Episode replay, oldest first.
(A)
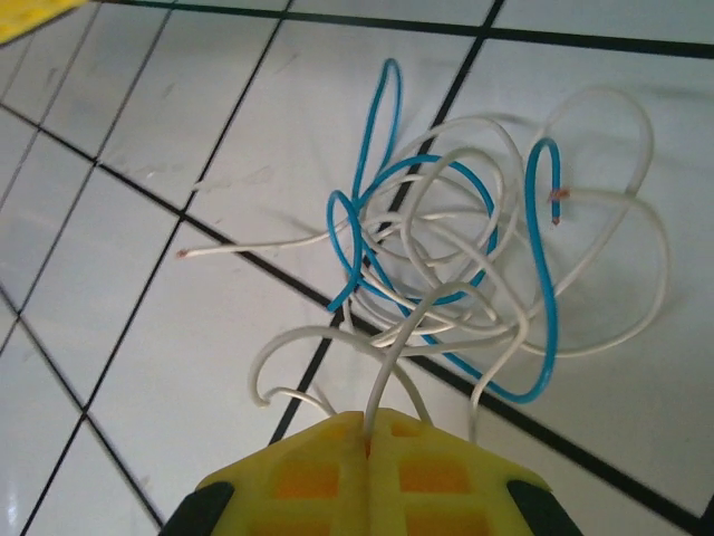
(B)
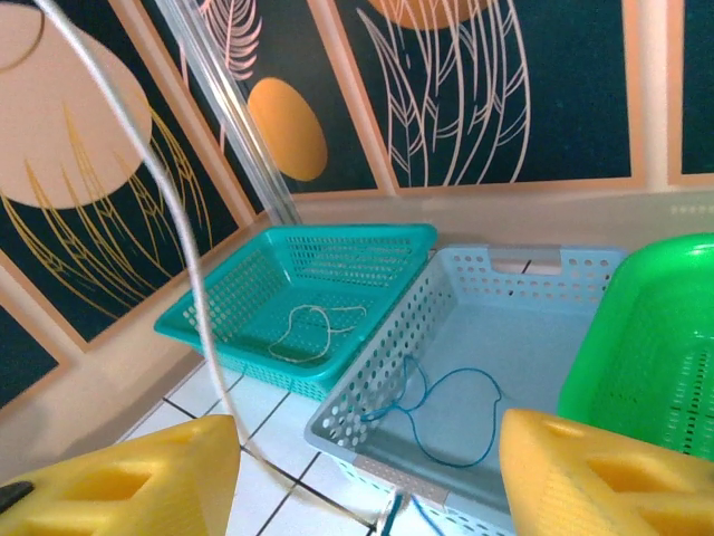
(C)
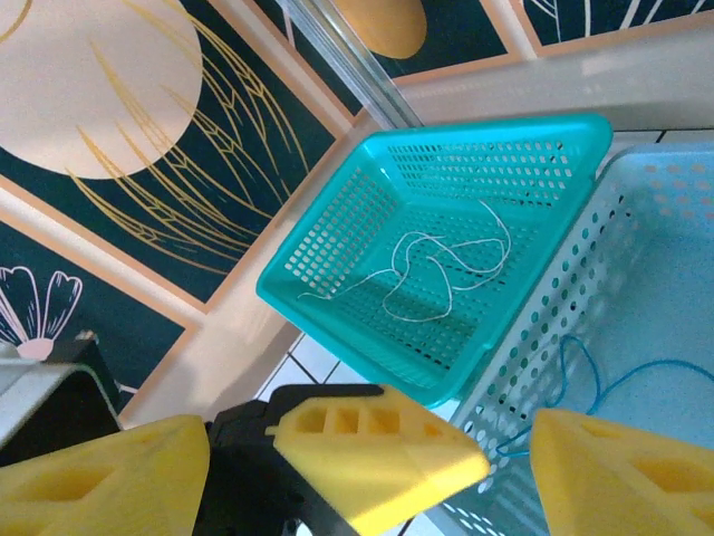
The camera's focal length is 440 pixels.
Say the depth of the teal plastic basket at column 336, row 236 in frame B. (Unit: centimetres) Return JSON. {"answer_cm": 65.5}
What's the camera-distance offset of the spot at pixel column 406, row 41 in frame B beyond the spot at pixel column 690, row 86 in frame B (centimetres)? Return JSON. {"answer_cm": 12.8}
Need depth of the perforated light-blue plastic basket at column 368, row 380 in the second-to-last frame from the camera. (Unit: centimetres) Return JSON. {"answer_cm": 44.4}
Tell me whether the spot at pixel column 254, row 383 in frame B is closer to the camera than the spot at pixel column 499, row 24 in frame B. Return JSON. {"answer": false}
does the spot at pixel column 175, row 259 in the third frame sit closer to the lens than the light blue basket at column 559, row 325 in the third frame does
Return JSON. {"answer": false}
